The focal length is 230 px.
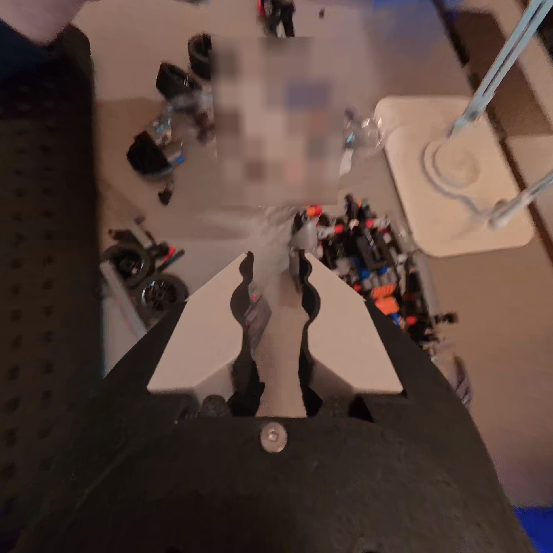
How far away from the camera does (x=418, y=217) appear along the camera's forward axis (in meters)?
0.275

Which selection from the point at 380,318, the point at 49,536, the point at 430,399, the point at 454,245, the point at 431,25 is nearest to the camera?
the point at 49,536

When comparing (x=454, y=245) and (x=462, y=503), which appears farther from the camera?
(x=454, y=245)

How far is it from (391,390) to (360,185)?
10.50 inches

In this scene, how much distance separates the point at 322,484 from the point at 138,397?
4.8 centimetres

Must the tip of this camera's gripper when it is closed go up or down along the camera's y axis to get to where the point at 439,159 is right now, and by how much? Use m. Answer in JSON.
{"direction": "up", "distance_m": 0.131}

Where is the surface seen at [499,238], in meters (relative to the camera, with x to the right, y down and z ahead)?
(0.271, -0.046, 0.282)

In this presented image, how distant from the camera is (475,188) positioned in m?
0.292

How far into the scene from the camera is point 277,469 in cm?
4.5

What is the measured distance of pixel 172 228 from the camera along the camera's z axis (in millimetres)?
235

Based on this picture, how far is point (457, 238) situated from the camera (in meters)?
0.275

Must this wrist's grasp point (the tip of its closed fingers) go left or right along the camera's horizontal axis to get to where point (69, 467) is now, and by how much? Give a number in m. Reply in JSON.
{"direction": "left", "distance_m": 0.044}

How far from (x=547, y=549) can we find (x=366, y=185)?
0.335 meters

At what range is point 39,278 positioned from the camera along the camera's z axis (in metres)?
0.188

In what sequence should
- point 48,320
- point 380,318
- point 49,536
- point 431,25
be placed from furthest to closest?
1. point 431,25
2. point 48,320
3. point 380,318
4. point 49,536

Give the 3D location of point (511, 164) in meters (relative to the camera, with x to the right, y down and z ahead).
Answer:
(0.324, -0.154, 0.319)

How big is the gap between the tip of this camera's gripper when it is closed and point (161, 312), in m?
0.121

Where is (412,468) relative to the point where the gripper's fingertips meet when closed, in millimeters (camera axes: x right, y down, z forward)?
(26, 52, -107)

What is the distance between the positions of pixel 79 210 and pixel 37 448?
0.186 metres

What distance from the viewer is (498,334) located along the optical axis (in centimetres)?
25.5

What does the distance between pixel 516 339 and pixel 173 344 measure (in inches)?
13.89

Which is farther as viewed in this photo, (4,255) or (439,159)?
(439,159)

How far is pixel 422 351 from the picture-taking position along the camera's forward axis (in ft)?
0.241

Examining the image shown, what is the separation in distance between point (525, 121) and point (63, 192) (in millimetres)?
595

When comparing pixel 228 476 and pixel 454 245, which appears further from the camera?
pixel 454 245

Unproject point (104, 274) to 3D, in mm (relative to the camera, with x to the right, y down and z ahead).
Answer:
(-144, -2, 195)

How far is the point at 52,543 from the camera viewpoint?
1.48 inches
